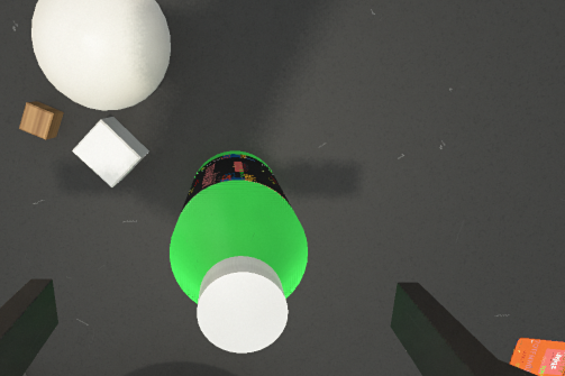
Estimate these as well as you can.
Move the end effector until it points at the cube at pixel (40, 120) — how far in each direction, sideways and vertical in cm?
left by 11.8 and up by 4.2
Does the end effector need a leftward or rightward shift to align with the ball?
left
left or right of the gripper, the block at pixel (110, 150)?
left
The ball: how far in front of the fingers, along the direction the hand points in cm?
9.4
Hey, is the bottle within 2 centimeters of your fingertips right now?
No
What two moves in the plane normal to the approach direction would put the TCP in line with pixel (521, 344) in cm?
right by 23.5 and down by 13.3
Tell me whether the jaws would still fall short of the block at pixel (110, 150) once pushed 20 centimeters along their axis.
No
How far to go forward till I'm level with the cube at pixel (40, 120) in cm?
14.8
